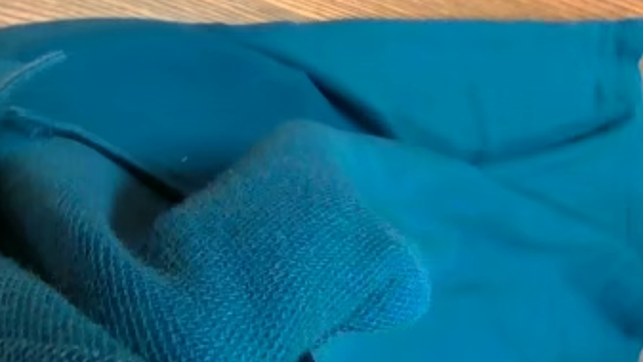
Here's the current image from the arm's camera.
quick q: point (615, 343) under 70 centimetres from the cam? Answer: Yes
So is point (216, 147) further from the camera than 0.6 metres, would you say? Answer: No
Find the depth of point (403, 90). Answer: I'd say 48.5 centimetres.
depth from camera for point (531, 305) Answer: It's 53.0 centimetres away.
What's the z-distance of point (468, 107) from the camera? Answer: I'd estimate 52.1 centimetres.
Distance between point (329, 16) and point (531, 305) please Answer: About 28.3 centimetres.
